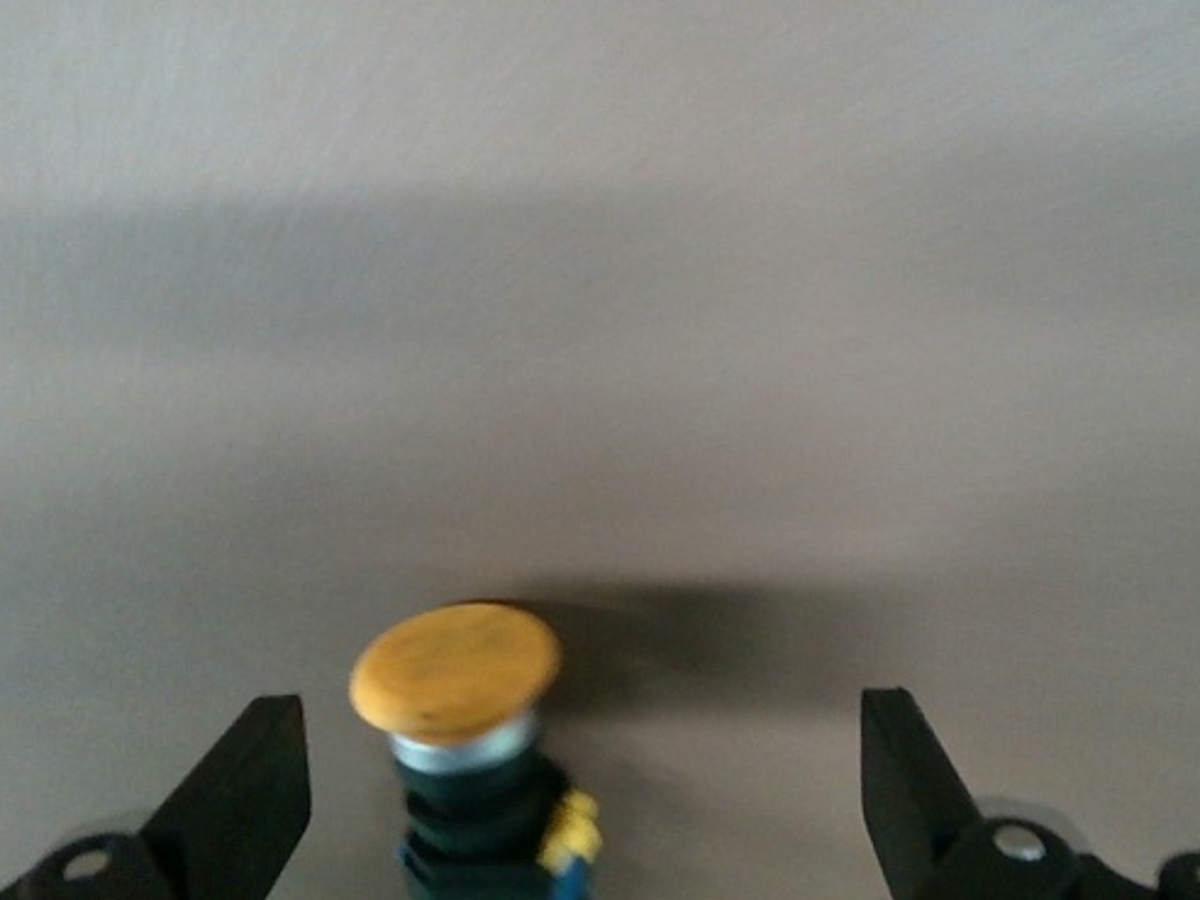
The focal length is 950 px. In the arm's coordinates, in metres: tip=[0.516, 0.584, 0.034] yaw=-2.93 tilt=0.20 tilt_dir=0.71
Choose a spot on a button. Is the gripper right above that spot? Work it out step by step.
Button: at (462, 730)
Where the gripper would land: (623, 611)
Gap right in the image: about -0.025 m
Gap up in the image: about -0.010 m
Image right, in the arm's axes = (cos(yaw), sin(yaw)) = (cos(-2.93), sin(-2.93)) = (-0.978, -0.210)
Image up, in the arm's axes = (-sin(yaw), cos(yaw)) = (0.210, -0.978)
Move = gap right * image right + gap up * image up = -0.025 * (-0.978, -0.210) + (-0.010) * (0.210, -0.978) = (0.022, 0.015) m
Goal = tip + move = (0.516, 0.584) + (0.022, 0.015) = (0.538, 0.599) m
Length of the move = sqrt(0.022^2 + 0.015^2) = 0.027 m
Lined up (within 0.02 m)? 0.027 >= 0.02, so no
